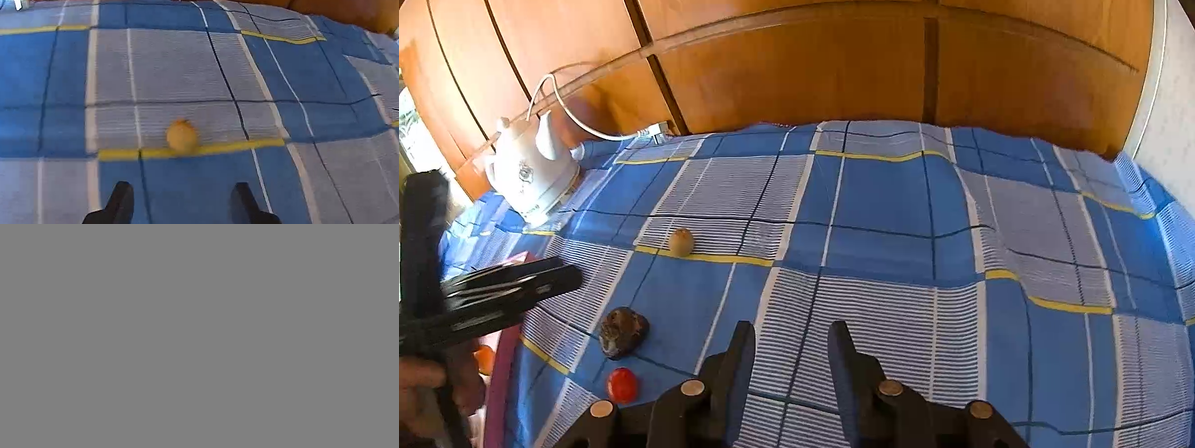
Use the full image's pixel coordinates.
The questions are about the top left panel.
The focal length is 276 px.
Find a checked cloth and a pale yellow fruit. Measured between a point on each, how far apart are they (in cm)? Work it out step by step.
Checked cloth: pixel (5, 82), depth ≈ 21.4 cm
Pale yellow fruit: pixel (182, 134), depth ≈ 20.6 cm
Gap in the image plane ≈ 16.9 cm
Depth gap = 21.4 - 20.6 = 0.8 cm
Distance = √(gap in the image plane² + depth gap²) = √(16.9² + 0.8²) = 16.9 cm
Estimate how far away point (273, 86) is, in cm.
28.4
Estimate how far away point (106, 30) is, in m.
0.282
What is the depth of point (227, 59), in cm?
29.3
